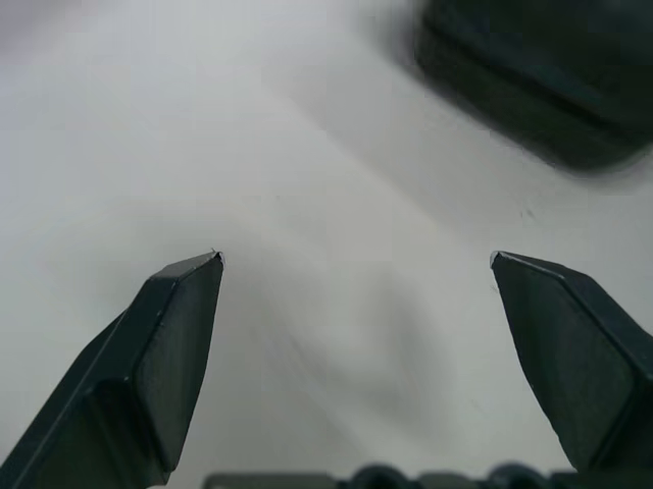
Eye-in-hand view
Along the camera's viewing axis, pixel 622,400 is 60mm out.
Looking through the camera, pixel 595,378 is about 65mm away.
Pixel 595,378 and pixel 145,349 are 72mm apart.
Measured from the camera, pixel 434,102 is 190mm away.
